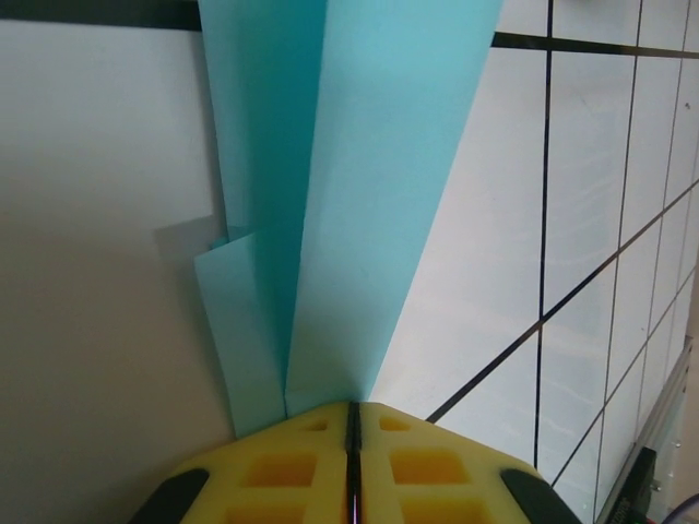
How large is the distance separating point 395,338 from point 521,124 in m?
0.080

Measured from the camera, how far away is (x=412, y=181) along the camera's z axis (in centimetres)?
8.2

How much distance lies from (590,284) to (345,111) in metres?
0.187

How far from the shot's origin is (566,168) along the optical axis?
164mm

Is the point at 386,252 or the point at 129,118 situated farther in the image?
the point at 386,252

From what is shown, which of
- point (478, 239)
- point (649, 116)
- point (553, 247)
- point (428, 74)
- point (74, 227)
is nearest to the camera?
point (74, 227)

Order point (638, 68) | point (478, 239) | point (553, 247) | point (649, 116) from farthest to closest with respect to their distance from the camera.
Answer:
1. point (649, 116)
2. point (638, 68)
3. point (553, 247)
4. point (478, 239)

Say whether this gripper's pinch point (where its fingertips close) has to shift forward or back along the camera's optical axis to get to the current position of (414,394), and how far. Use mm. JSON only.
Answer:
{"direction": "forward", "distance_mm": 22}

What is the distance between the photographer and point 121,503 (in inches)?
2.57

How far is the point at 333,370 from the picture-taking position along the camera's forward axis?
85mm

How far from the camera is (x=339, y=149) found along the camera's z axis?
2.76 inches

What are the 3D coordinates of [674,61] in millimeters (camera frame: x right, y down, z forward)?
(194, -120, 254)

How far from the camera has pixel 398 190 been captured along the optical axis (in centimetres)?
8.0

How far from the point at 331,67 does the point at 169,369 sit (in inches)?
2.08

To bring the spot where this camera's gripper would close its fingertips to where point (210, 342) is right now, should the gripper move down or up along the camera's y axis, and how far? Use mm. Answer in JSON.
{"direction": "up", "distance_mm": 21}

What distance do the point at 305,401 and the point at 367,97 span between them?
56mm

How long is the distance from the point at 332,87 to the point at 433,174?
0.028 meters

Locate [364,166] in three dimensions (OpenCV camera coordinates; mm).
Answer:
(3, -17, 74)

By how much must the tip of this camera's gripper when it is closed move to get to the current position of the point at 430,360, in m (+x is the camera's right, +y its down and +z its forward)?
(0.022, -0.008, 0.025)

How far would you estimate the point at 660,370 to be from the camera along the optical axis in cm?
39.5

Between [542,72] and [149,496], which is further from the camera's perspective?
[542,72]

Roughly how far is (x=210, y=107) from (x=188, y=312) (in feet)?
0.104

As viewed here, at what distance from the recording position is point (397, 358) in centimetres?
10.8

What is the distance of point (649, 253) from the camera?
288mm

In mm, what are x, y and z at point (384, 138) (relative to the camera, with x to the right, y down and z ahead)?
(6, -22, 74)

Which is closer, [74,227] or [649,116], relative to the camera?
[74,227]

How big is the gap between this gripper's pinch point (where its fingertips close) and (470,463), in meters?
0.034
